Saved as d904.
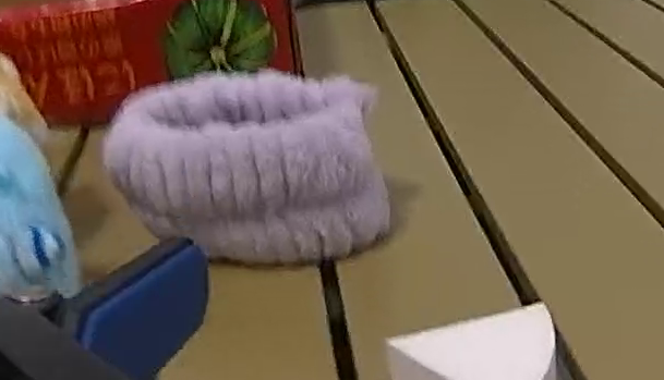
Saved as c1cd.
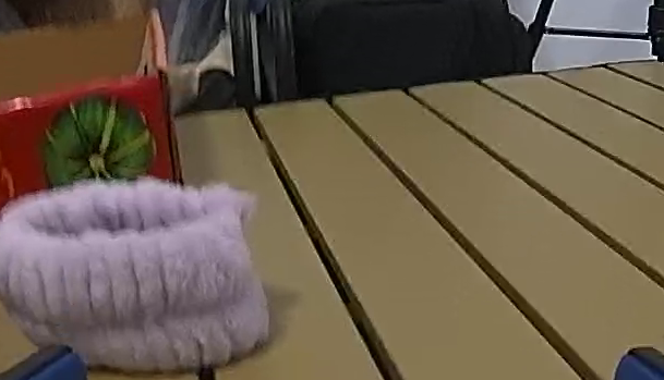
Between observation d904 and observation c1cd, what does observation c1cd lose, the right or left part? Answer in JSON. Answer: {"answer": "left"}
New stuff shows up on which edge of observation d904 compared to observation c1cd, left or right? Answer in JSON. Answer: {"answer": "left"}
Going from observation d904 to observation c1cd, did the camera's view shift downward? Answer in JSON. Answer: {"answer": "no"}
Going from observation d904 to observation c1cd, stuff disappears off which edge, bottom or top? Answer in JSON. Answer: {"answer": "bottom"}
